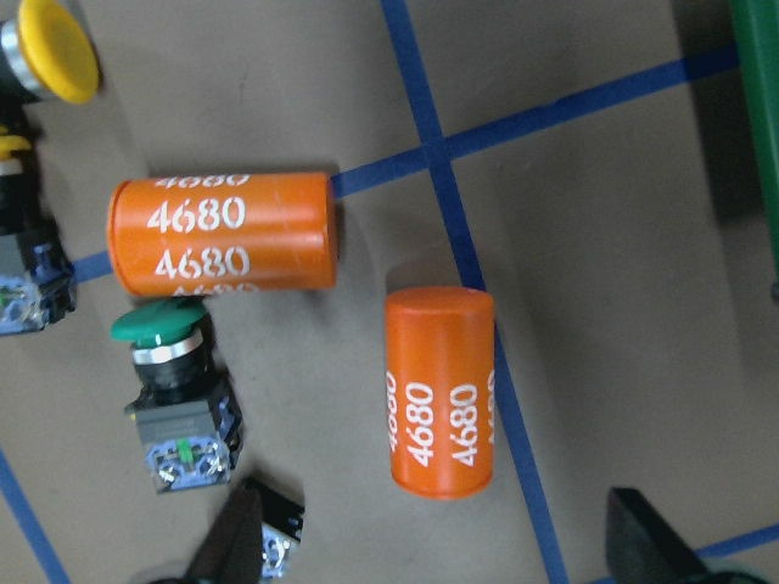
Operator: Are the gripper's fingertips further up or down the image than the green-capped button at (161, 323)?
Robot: down
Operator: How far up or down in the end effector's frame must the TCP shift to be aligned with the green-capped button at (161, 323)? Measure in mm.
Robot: up: 39 millimetres
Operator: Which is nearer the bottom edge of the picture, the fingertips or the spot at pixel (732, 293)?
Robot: the fingertips
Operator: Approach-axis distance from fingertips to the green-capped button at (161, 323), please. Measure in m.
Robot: around 0.066 metres
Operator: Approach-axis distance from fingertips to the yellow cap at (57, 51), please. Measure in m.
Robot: around 0.060 metres
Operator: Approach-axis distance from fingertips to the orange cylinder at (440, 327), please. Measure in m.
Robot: around 0.060 metres
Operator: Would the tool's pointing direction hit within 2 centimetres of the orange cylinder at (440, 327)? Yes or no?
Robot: no
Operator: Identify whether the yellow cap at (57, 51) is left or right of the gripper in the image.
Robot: left
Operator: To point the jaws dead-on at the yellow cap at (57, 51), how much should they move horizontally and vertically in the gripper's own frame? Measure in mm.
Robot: left: 135 millimetres; up: 141 millimetres
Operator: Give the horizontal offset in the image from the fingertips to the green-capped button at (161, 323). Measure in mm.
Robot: left: 104 millimetres
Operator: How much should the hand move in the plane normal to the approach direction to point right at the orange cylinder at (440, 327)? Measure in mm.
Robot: right: 6 millimetres; up: 38 millimetres
